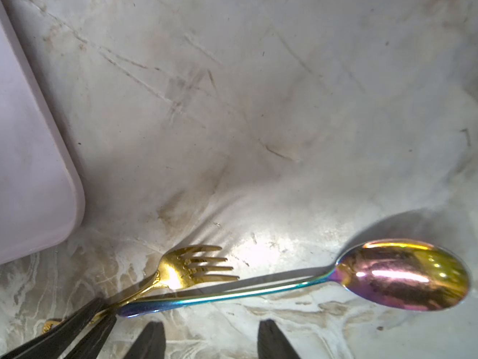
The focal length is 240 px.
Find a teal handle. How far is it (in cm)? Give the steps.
Position in the image: (136, 308)
Endpoints: (118, 311), (328, 276)
Span in pixels = sqrt((328 - 118)**2 + (311 - 276)**2) = 213 px
Real span ~ 15.1 cm
Distance = focal length * real span / span in pixels = 240 * 15.1 / 213 = 17.0 cm
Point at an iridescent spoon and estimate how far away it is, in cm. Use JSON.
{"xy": [403, 273], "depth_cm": 11.7}
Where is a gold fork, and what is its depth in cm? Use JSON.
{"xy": [185, 267], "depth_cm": 16.3}
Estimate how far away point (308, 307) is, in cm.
15.4
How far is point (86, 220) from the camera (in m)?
0.17
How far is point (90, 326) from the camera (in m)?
0.19
